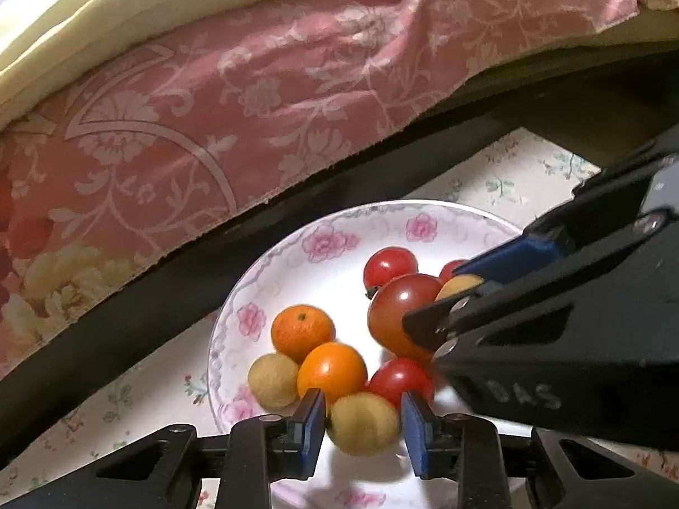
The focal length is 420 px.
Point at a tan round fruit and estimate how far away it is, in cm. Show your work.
Pixel: (365, 423)
Edges: (354, 394), (372, 454)
Span in pixels = sqrt((372 - 354)^2 + (454 - 394)^2) = 63 px
Physical span: about 2.4 cm
Depth = focal length * physical span / span in pixels = 420 * 2.4 / 63 = 16.0 cm
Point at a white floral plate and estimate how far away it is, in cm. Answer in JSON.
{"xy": [315, 267], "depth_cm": 23.3}
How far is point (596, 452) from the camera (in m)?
0.078
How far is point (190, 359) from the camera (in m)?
0.223
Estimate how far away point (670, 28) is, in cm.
38.3
